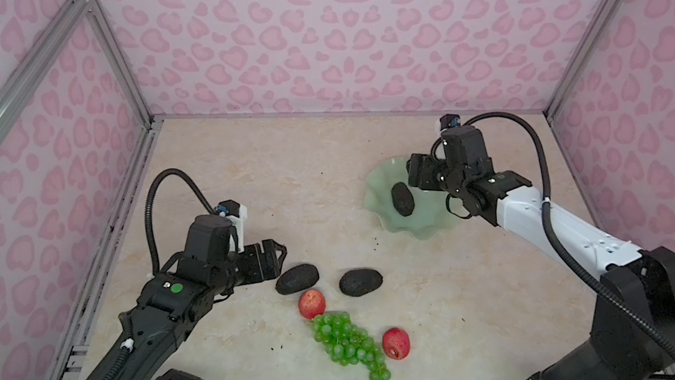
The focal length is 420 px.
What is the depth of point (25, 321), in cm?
80.2
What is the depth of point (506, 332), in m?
0.847
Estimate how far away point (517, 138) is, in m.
1.195
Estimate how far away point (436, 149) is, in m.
0.778
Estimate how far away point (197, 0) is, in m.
0.996
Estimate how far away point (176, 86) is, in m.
1.192
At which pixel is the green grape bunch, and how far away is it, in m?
(347, 344), 0.794 m
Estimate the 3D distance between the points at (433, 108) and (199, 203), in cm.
79.0
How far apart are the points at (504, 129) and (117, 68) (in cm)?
106.7
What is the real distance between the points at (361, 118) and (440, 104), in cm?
23.9
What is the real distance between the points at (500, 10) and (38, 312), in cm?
119.1
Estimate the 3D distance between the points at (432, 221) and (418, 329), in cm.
25.0
